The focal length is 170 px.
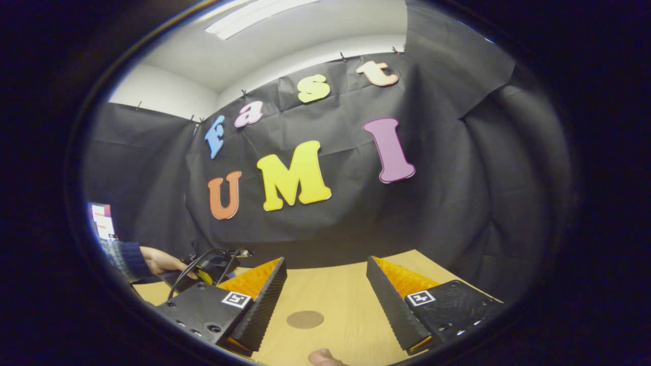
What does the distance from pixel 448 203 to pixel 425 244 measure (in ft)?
0.662

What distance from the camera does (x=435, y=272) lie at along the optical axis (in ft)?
1.139

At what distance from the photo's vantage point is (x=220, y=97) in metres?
0.764

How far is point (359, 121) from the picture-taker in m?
0.501

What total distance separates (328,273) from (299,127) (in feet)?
2.241

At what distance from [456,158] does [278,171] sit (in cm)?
62.8

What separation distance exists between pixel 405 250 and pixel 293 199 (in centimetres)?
48.8

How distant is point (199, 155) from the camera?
2.220ft

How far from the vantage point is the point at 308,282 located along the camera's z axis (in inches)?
22.01

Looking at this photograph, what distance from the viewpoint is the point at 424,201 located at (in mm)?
477

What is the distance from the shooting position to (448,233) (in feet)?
1.416

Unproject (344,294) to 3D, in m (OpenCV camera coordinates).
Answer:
(0.059, 0.417, 0.441)

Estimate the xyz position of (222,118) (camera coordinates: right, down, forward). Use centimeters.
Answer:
(-55.9, -41.5, 66.4)

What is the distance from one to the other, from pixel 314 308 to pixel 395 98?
841 millimetres

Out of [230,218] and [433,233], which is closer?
[433,233]

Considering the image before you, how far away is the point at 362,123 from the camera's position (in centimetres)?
50.1

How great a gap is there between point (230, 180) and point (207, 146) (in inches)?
12.35

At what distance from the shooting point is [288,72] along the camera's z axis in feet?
2.005

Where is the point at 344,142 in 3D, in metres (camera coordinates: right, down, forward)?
(0.058, -0.171, 0.527)

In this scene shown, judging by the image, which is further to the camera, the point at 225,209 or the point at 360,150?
the point at 225,209
